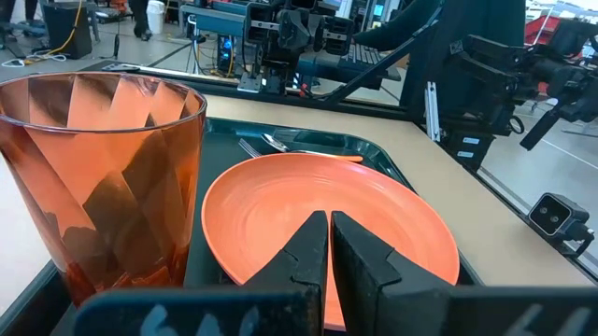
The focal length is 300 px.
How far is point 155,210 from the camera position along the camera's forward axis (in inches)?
6.21

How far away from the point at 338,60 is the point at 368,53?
178 mm

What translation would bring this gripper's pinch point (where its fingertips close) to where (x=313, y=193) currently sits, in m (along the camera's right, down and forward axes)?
(0.004, 0.009, 0.267)

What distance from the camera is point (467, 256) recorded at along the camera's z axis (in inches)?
13.65

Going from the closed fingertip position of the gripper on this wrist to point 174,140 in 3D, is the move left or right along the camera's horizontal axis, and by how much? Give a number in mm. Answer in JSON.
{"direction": "left", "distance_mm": 73}

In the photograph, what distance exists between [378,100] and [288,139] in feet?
1.471

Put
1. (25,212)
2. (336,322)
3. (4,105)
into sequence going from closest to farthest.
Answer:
(4,105) → (336,322) → (25,212)

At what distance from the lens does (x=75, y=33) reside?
11.081ft

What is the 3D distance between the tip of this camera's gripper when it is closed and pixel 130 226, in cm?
10.7

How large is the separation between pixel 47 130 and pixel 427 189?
45.9 centimetres

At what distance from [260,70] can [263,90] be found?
0.154 ft

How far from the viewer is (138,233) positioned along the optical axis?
0.157 m

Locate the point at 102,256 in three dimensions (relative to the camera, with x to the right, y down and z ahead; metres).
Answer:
(-0.103, 0.044, 0.154)

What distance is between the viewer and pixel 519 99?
73.3 cm

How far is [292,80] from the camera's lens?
0.730 meters

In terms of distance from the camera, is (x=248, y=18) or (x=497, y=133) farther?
(x=497, y=133)

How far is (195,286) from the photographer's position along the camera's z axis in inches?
9.75

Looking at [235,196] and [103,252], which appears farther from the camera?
[235,196]

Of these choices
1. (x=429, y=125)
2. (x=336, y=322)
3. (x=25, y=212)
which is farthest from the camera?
(x=429, y=125)

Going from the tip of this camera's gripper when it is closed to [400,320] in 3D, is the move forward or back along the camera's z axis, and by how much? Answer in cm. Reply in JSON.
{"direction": "back", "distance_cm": 6.0}

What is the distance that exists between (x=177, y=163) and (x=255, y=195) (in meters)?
0.194

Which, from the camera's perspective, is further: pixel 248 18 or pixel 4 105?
pixel 248 18

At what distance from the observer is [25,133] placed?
0.118 metres

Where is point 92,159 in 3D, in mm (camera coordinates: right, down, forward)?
(-90, -5, 129)

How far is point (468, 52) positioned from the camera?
72.3 centimetres

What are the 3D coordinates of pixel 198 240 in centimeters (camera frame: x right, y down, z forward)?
(-10.0, 6.7, 29.2)

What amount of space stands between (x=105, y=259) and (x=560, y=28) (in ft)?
2.868
